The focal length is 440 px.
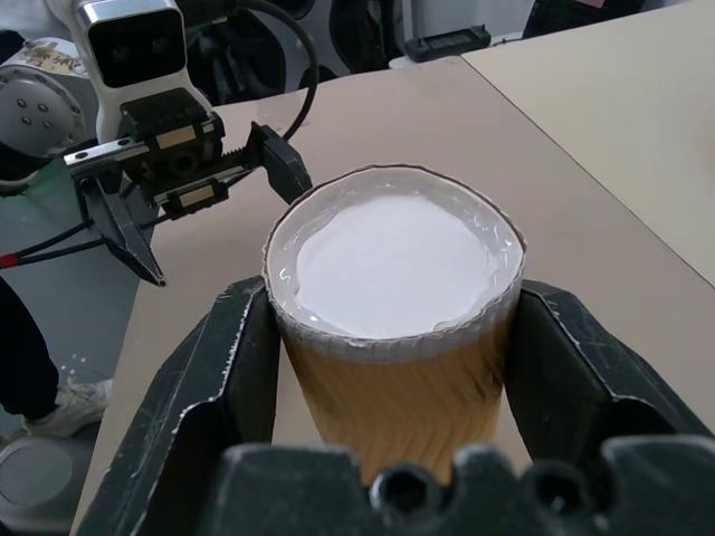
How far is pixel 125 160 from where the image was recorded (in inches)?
8.34

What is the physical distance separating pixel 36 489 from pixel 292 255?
1.398ft

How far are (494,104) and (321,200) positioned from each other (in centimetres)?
46.6

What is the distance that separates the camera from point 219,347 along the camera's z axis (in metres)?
0.070

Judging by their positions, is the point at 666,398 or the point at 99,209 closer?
the point at 666,398

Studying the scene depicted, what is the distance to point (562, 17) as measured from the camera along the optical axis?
89.8cm

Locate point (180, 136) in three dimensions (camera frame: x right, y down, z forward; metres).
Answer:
(-0.084, -0.064, 0.218)

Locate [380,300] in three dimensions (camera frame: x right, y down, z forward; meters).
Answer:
(0.006, 0.006, 0.083)

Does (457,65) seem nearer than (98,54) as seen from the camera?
No

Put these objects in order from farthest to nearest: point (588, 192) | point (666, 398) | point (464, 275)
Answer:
point (588, 192) > point (464, 275) > point (666, 398)

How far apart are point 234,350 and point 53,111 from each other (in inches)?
10.80

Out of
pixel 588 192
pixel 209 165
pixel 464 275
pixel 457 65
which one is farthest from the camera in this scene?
pixel 457 65

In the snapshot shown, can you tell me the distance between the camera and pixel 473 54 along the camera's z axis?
59.9 centimetres

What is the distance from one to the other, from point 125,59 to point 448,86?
0.437 metres

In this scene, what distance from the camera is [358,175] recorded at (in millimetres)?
110

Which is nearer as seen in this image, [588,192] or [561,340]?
[561,340]

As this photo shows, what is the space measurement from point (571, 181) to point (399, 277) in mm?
349

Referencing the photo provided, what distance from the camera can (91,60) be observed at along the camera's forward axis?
0.638 feet

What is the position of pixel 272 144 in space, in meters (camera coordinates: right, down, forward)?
(-0.043, -0.066, 0.241)

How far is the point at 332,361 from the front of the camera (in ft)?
0.261

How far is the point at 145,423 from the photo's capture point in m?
0.059

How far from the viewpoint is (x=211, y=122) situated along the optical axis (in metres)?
0.223

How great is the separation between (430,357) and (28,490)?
0.450 m
